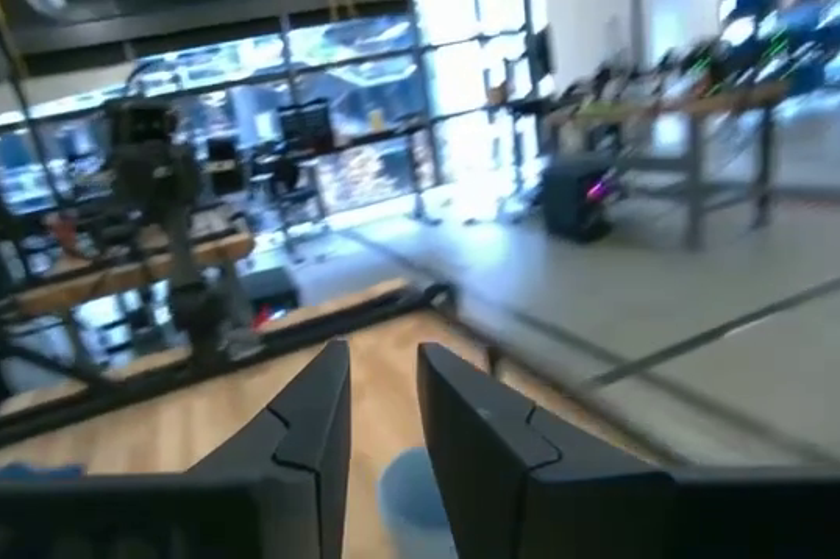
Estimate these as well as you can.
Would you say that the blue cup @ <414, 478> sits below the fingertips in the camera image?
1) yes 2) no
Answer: 1
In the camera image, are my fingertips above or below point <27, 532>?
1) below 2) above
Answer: 2
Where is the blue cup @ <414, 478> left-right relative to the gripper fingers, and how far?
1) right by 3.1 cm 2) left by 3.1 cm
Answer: 1
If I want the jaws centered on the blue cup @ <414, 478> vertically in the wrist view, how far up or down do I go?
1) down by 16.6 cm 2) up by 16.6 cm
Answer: 1
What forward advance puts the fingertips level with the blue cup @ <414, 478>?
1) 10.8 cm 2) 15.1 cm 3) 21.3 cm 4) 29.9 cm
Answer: 2
